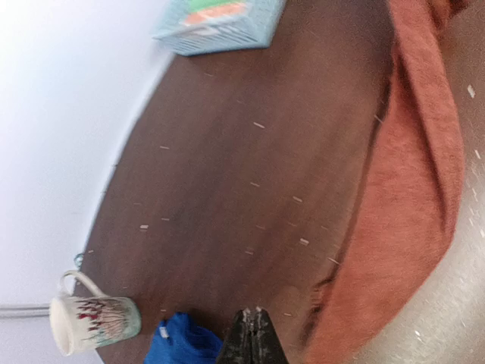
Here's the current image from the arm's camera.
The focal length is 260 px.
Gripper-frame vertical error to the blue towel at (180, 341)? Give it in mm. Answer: down 197 mm
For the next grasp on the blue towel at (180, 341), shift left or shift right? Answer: left
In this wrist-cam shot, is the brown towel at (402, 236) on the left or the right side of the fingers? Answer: right
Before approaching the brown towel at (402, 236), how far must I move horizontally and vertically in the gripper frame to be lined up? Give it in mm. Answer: right 149 mm and down 46 mm
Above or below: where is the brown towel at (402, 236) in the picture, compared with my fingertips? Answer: above
